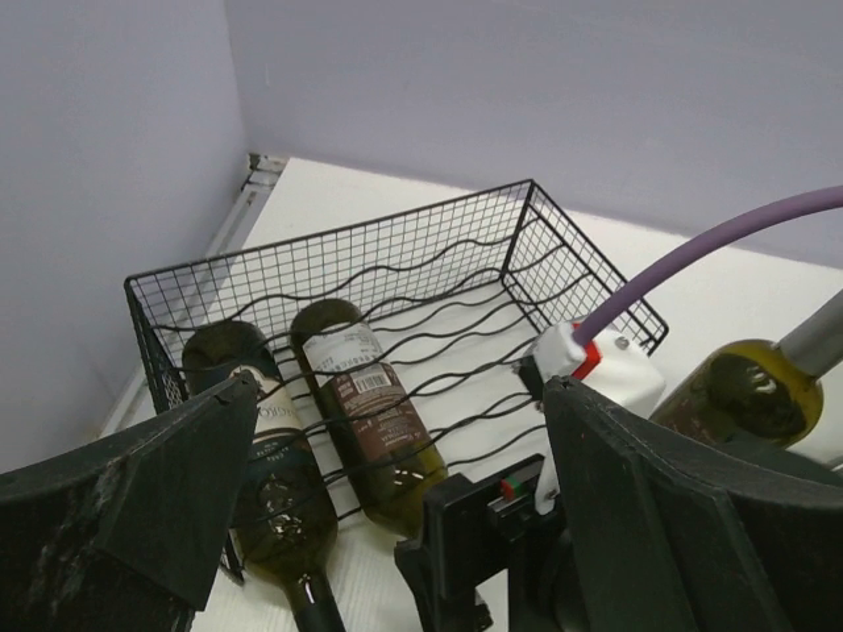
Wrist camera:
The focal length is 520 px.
Lengthwise, the label at (x=337, y=352) comes in at around 6.0 cm.
Of the label at (x=337, y=352) and the bottle at (x=285, y=547), the one with the larger depth is the label.
From the bottle at (x=285, y=547) to the label at (x=337, y=352) it is 15.4 cm.
